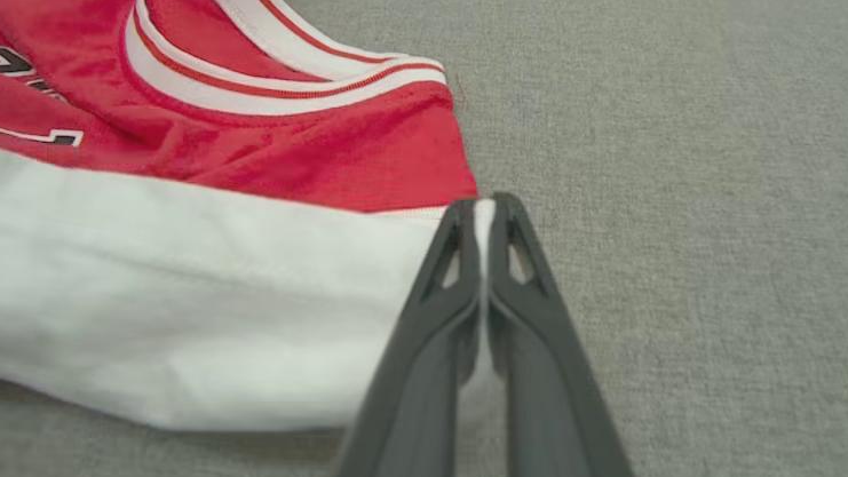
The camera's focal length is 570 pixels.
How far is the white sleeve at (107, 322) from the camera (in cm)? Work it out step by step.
Actual span ≈ 5.1 cm
Edge pixels: (92, 408), (133, 177)
Span in pixels = √((133 - 92)² + (408 - 177)²) = 235 px
Distance from the camera = focal length · actual span / span in pixels = 570 · 5.1 / 235 = 12.4 cm
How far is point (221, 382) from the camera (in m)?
0.115
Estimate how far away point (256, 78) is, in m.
0.212
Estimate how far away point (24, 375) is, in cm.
11.7
